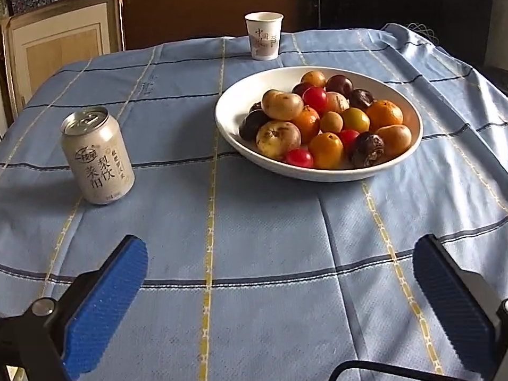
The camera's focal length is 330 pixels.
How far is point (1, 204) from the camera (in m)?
0.30
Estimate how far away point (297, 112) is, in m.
0.35
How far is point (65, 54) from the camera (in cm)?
121.1
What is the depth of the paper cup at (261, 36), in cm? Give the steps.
Real size ~ 6.3 cm
Endpoints: (248, 36), (280, 36)
Size in the image = 280 - 248 = 32 px
Depth = focal length * real size / size in the image = 330 * 6.3 / 32 = 65.0 cm
